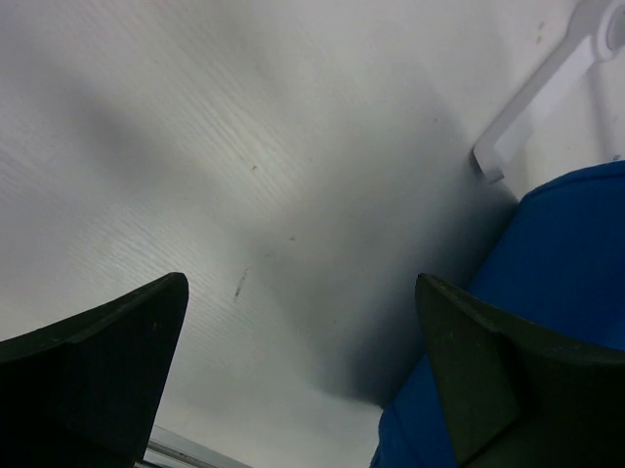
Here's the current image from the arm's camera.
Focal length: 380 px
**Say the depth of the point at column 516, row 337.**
8.2cm

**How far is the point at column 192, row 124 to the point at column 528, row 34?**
30.5cm

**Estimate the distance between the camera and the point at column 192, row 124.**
22.6cm

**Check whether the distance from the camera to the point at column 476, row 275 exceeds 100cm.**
No

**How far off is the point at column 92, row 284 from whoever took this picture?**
22.8cm

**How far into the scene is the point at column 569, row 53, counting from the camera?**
34.3cm

